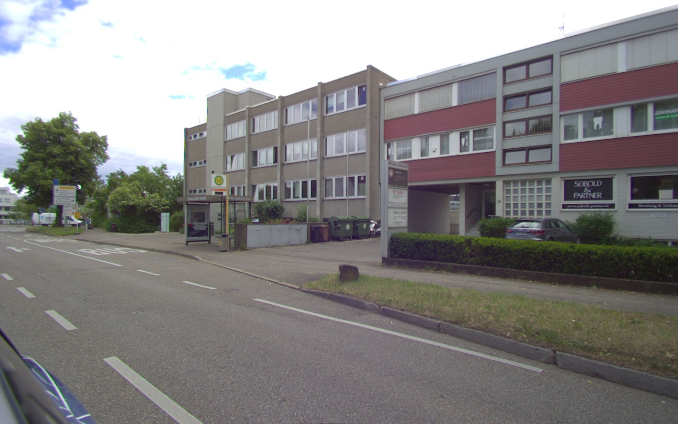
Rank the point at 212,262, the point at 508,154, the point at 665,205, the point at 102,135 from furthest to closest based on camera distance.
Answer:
the point at 102,135, the point at 508,154, the point at 665,205, the point at 212,262

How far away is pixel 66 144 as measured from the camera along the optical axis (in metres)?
44.6

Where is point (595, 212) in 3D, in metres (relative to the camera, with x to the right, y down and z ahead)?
(12.15, 0.08, 16.35)

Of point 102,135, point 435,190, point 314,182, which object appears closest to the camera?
point 435,190

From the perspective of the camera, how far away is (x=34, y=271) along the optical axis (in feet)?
31.2

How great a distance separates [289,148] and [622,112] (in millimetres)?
23502

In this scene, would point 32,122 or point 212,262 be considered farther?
point 32,122

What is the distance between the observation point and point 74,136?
4716cm

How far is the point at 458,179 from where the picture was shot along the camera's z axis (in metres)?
22.2

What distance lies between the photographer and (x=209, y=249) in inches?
600

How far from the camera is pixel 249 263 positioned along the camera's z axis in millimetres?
11440

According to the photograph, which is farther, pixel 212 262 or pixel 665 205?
pixel 665 205

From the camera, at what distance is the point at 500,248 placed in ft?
29.2

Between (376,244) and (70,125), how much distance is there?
4752 centimetres

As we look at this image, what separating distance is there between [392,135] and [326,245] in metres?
11.6

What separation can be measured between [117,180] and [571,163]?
4383 cm

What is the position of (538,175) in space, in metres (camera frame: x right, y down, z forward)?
(11.12, -1.84, 19.10)

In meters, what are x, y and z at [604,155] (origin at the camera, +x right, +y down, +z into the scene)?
(12.99, -2.58, 16.90)

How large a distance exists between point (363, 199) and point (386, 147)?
3.96 meters

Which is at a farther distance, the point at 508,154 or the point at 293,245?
the point at 508,154

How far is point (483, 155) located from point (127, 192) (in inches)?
1404

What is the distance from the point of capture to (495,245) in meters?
8.95

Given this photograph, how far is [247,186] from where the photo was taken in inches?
1352
